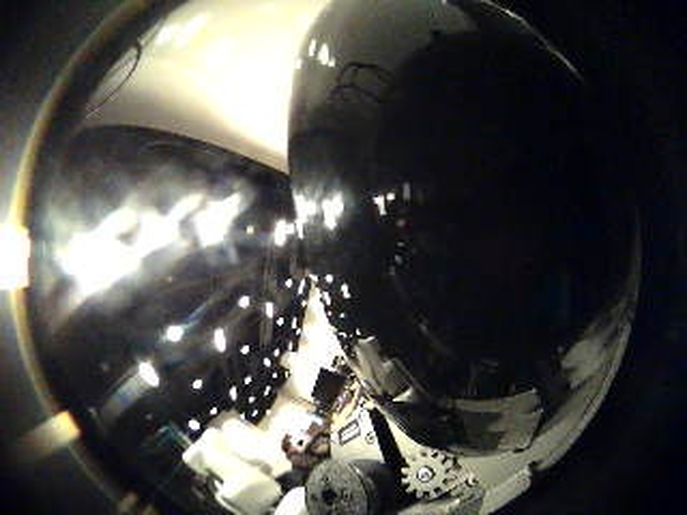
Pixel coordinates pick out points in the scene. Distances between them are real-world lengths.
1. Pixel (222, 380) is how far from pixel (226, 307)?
Roughly 2.41 metres
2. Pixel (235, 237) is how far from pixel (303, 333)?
Roughly 4.64 metres
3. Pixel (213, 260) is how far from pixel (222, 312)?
Roughly 1.25 metres
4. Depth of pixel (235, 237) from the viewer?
Roughly 2.94 metres
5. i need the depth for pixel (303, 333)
Roughly 5.93 metres
